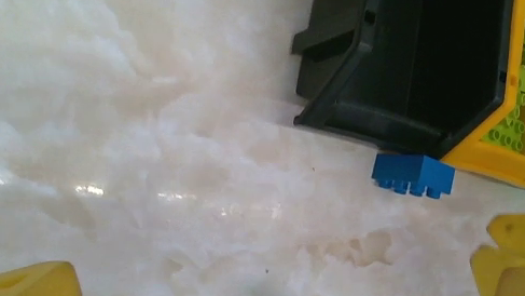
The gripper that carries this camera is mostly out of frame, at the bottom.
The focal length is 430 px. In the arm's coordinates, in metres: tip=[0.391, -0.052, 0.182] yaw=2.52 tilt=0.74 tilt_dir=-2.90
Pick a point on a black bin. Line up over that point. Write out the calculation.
Black bin: at (420, 10)
Spot straight below the gripper: (134, 213)
Gap right in the image ≈ 0.218 m
Gap up in the image ≈ 0.155 m
Image right, in the arm's axes = (cos(yaw), sin(yaw)) = (cos(2.52), sin(2.52)) = (-0.813, 0.582)
Image up, in the arm's axes = (-sin(yaw), cos(yaw)) = (-0.582, -0.813)
Move = gap right × image right + gap up × image up = 0.218 × (-0.813, 0.582) + 0.155 × (-0.582, -0.813) = (-0.267, 0.001) m
New position = tip + move = (0.391, -0.052) + (-0.267, 0.001) = (0.124, -0.051) m
Distance to move = √((-0.267)² + 0.001²) = 0.267 m
Lined up to begin with (within 0.02 m)? 0.267 ≥ 0.02, so no
